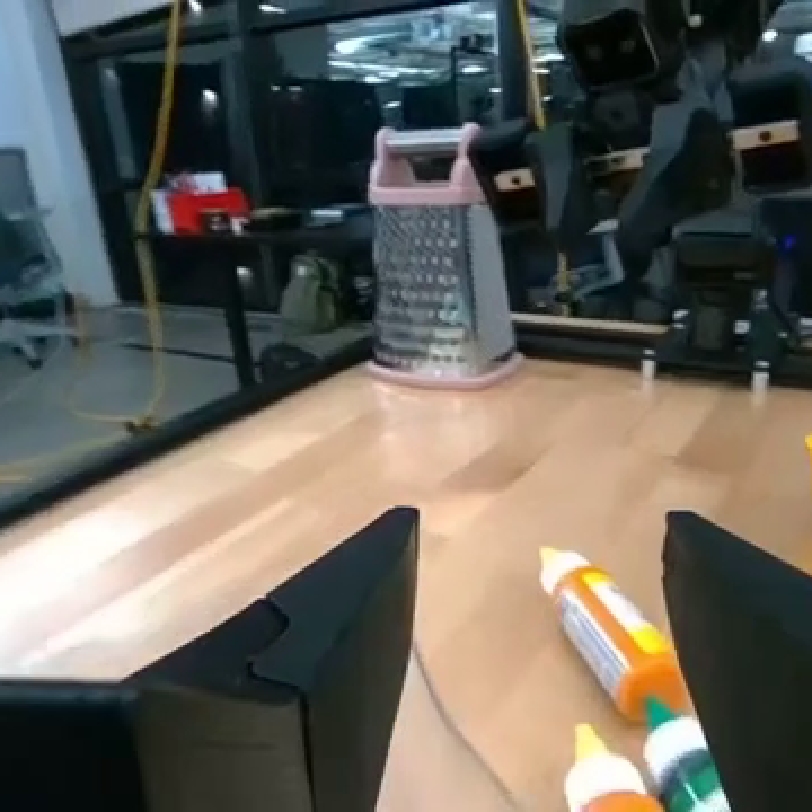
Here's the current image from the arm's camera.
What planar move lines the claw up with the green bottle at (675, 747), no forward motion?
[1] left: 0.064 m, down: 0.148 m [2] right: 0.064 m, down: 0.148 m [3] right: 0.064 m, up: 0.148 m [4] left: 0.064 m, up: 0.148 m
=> [2] right: 0.064 m, down: 0.148 m
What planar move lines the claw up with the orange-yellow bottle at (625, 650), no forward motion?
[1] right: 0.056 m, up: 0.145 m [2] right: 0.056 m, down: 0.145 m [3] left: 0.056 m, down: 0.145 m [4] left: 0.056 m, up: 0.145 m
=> [2] right: 0.056 m, down: 0.145 m
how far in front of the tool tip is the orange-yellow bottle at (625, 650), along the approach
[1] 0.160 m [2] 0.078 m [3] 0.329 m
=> [1] 0.160 m
